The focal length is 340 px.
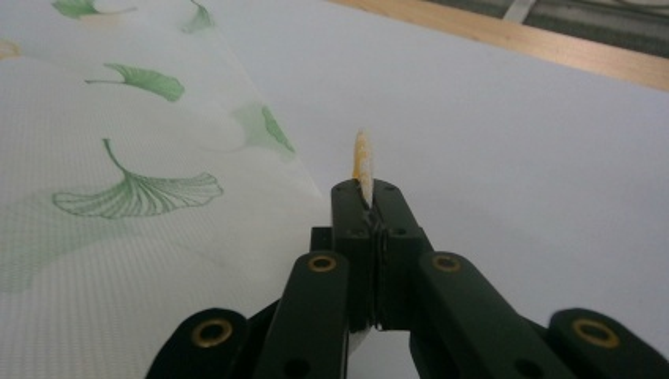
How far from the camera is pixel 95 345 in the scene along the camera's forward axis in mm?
139

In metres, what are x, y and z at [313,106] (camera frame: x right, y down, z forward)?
(-0.013, -0.052, 0.215)

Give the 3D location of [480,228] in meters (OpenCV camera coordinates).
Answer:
(0.071, 0.019, 0.165)

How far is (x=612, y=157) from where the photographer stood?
0.594ft

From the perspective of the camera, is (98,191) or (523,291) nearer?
(523,291)

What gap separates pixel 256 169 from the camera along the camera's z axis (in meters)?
0.205

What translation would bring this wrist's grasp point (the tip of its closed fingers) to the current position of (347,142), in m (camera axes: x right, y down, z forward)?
(-0.001, -0.033, 0.086)

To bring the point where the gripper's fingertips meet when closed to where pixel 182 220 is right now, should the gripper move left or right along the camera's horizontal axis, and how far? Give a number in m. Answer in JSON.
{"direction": "left", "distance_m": 0.091}

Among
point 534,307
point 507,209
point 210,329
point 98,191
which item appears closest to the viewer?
point 210,329

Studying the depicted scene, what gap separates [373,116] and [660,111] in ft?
0.538

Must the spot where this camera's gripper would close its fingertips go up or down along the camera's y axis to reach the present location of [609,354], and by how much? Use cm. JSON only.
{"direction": "down", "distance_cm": 1.9}

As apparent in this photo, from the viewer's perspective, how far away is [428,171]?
18.3 cm

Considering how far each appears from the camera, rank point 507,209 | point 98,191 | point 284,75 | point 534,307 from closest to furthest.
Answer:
point 534,307 < point 507,209 < point 98,191 < point 284,75

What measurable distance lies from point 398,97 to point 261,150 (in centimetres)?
9.2

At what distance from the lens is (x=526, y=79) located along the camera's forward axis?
0.716 ft

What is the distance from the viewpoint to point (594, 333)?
5.7 centimetres

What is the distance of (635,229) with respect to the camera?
6.35 inches

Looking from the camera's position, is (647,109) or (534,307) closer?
(534,307)

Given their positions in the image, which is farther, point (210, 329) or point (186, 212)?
point (186, 212)

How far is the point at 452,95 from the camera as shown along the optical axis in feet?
0.697

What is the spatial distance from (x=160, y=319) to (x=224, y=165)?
94 mm

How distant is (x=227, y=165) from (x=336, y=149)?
0.222 feet

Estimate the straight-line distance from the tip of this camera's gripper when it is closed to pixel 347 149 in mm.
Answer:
88

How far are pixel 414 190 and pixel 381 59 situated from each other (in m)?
0.107

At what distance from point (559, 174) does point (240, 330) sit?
18.2 centimetres

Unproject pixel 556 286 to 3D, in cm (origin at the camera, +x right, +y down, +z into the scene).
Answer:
(9.8, 4.3, 15.1)

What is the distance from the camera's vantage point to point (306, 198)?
0.192 meters
